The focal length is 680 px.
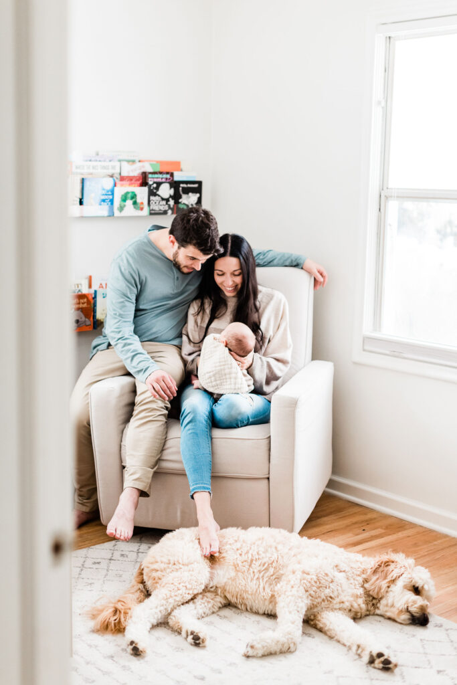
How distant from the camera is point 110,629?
6.25 feet

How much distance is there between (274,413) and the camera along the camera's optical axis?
2.28 meters

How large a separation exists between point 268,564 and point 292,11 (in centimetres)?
223

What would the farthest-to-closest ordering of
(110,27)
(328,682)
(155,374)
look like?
(110,27)
(155,374)
(328,682)

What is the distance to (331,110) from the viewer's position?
2.79m

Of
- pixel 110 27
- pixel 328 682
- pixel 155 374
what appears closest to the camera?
pixel 328 682

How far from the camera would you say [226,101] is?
3201 mm

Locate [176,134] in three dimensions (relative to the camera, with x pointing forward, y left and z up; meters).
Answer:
(3.16, 0.24, 0.97)

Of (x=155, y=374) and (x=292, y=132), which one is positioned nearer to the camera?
(x=155, y=374)

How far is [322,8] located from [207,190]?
975 millimetres

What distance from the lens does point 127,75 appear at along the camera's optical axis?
2932mm

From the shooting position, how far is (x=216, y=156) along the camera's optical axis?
3.29 meters

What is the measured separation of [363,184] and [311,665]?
1766 mm

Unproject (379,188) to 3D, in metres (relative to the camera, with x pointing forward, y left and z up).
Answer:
(2.71, -0.60, 0.61)

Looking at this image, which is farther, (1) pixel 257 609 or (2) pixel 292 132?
(2) pixel 292 132

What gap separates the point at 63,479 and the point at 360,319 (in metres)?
2.43

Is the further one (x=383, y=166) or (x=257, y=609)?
(x=383, y=166)

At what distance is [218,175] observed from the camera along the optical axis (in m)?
3.30

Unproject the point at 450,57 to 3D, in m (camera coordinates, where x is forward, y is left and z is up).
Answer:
(2.46, -0.80, 1.03)

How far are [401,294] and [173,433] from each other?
1088 mm

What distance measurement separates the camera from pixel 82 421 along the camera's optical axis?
2533 mm

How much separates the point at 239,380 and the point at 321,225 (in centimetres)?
88

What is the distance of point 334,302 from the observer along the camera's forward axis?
2.89m
